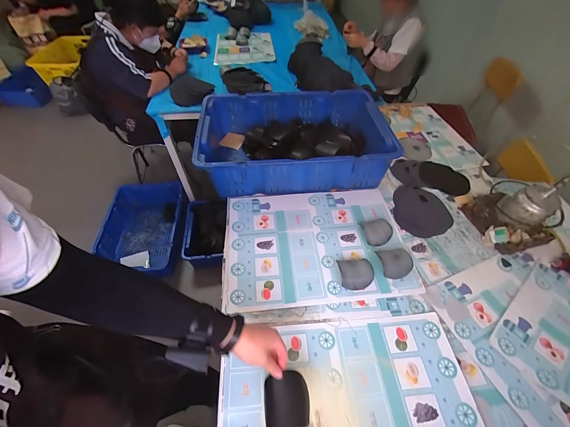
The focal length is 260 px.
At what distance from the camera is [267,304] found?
2.205ft

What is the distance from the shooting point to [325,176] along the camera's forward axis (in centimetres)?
87.5

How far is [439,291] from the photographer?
0.71 metres

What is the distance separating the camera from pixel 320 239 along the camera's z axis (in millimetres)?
808

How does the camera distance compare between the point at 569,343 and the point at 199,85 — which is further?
the point at 199,85

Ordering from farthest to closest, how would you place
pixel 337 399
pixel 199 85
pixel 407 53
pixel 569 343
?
pixel 407 53 → pixel 199 85 → pixel 569 343 → pixel 337 399

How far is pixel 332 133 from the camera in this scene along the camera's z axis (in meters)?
0.98

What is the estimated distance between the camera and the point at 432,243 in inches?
32.13

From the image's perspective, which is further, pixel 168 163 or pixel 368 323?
pixel 168 163

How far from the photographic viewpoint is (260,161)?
2.574 feet

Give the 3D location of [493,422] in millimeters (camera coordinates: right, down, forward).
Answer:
(435, 437, 532)

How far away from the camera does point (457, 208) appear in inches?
36.23

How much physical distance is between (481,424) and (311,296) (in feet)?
1.41

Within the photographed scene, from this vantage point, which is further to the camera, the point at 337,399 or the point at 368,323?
the point at 368,323

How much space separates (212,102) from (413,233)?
0.92 meters

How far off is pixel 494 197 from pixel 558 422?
65.5cm

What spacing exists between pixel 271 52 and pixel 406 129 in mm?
1099

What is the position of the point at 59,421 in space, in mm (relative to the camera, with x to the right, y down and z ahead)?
(-286, 264, 325)

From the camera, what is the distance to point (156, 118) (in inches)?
53.09

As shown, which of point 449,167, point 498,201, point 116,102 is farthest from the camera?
point 116,102

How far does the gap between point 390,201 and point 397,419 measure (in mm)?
633

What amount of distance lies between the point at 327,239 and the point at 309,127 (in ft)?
1.61

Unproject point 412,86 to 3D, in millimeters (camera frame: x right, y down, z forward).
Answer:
(1044, -1041, 2090)
